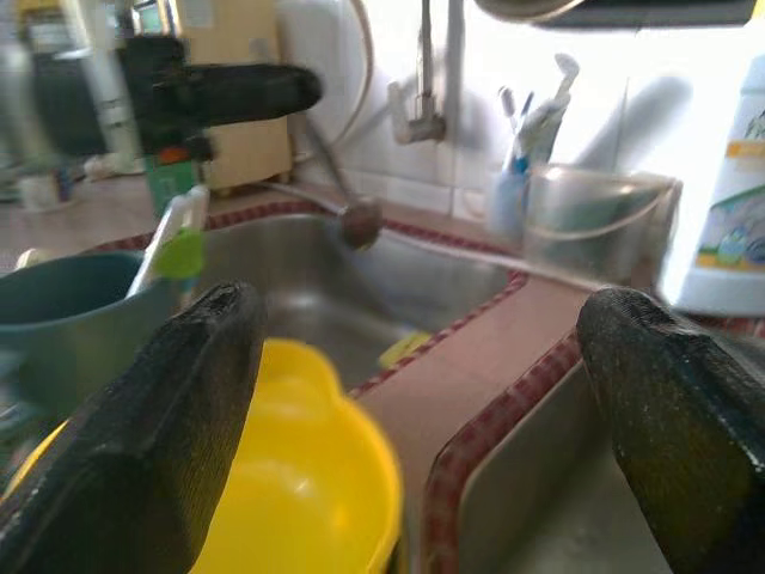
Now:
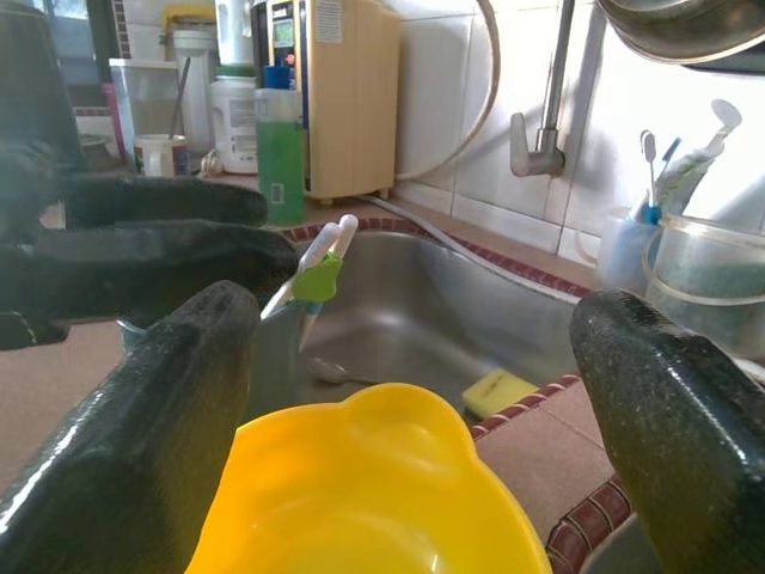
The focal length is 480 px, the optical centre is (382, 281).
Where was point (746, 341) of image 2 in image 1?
[607, 266]
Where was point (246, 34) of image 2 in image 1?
[112, 23]
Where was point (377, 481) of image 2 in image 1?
[255, 434]
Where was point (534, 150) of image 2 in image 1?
[414, 117]
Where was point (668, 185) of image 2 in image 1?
[532, 137]
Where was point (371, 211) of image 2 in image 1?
[270, 196]
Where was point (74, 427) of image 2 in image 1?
on the gripper
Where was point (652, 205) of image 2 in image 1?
[519, 156]
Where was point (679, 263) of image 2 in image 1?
[545, 206]
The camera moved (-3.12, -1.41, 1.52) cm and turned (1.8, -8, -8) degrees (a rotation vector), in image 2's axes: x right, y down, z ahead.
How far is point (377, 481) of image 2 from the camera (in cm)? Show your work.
In image 1: (255, 434)
Lens distortion: small
With the camera's turn undone = (255, 434) rotated by (-1.8, 8, 8) degrees = (303, 432)
Shift in x = 303 - 377 = -74 px
Pixels from centre = 303 - 382 = -79 px
Depth = (focal length · move right - pixels from centre · move ahead) / shift = (480 · (-3.12) - (-79) · 1.52) / (-74) = (-1497.6 - (-120.08)) / (-74) = -1377.52 / (-74) = 18.6 cm
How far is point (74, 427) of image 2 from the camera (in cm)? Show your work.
In image 1: it moves with the camera, so can't triangulate
Estimated depth ≈ 5.6 cm
